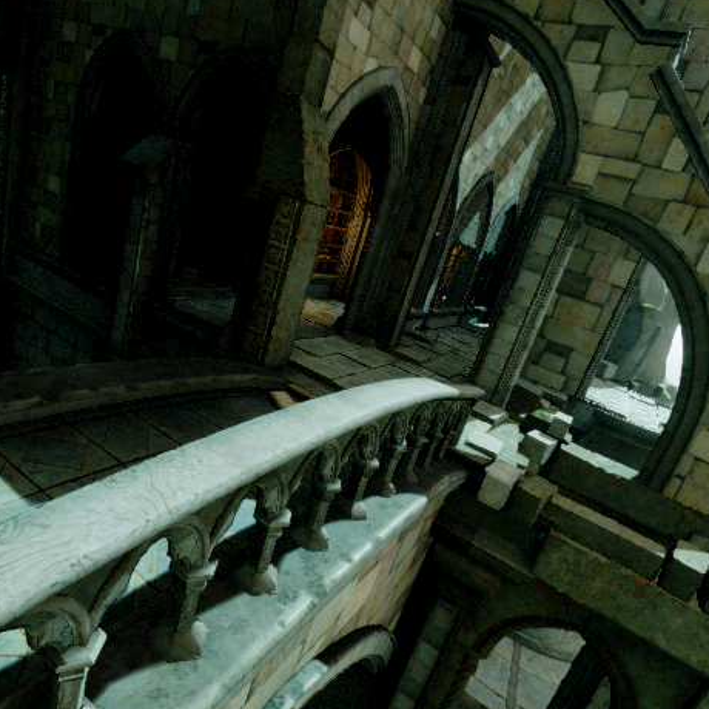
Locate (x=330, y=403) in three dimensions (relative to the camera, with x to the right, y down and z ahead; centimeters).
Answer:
(-18, 36, 359)

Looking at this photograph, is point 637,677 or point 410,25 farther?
point 410,25

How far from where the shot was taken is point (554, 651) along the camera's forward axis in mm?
15632

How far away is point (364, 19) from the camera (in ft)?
28.3

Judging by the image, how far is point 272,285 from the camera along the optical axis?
28.3ft

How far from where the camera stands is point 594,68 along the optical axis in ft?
32.0

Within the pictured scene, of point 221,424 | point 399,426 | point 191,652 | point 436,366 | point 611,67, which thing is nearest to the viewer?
point 191,652

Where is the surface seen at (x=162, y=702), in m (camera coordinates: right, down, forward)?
(-1.00, 1.82, 2.47)

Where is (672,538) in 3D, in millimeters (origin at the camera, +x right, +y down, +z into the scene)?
(6236, 3633, 9730)

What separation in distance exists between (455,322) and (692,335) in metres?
10.8

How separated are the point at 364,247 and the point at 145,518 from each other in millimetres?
10982

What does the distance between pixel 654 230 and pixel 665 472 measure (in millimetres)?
4656

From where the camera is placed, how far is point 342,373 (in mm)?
9708

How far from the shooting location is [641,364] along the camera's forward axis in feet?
66.2

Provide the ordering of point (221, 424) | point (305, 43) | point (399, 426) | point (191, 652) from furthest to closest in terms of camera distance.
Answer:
point (305, 43), point (221, 424), point (399, 426), point (191, 652)

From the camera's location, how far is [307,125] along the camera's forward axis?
822 cm

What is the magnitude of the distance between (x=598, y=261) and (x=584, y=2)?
20.3 ft

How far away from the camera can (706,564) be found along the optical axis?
6.36 meters

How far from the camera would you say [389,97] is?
10210 mm

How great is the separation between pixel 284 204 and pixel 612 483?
8445mm

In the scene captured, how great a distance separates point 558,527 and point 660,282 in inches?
653

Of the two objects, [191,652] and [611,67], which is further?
[611,67]

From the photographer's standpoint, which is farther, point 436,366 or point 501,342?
point 436,366
